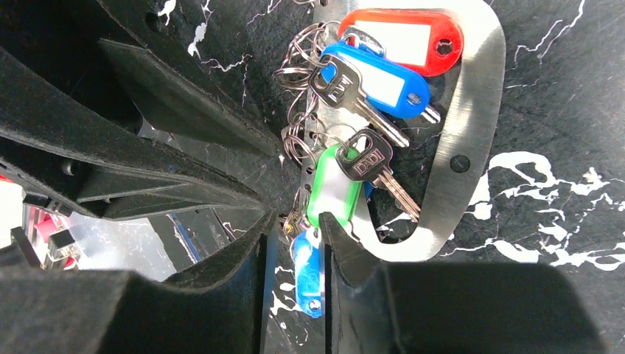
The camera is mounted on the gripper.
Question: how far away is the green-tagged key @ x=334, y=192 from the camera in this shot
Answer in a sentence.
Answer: Its depth is about 16.0 centimetres.

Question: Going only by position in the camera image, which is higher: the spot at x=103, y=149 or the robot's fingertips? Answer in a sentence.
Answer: In the camera image, the spot at x=103, y=149 appears higher than the robot's fingertips.

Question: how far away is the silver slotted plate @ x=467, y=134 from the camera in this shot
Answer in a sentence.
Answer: Its depth is about 12.8 centimetres.

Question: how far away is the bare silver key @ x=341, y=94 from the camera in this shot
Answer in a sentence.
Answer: Its depth is about 14.2 centimetres.

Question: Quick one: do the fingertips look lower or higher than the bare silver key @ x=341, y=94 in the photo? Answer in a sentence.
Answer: The fingertips are lower in the photo.

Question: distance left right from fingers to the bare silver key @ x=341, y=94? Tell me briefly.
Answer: Roughly 2.1 centimetres right for the bare silver key @ x=341, y=94.

